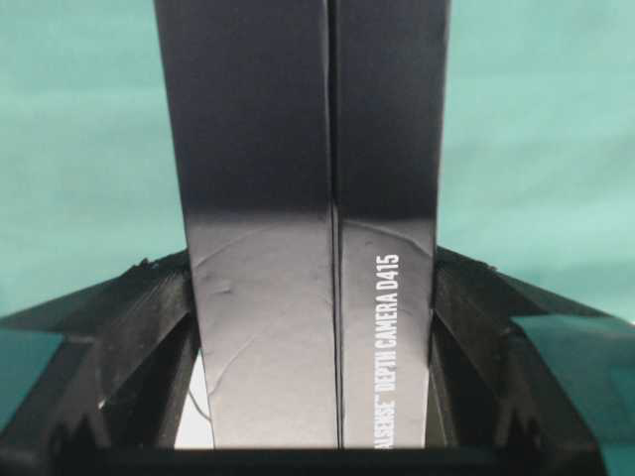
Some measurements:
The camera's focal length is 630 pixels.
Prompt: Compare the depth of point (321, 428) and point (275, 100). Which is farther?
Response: Point (321, 428).

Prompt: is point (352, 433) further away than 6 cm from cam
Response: Yes.

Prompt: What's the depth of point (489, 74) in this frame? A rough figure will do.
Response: 41 cm.

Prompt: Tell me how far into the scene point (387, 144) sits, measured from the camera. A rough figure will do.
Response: 13 cm.

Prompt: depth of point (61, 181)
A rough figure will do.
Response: 42 cm.

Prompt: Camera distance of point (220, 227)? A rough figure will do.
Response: 14 cm.

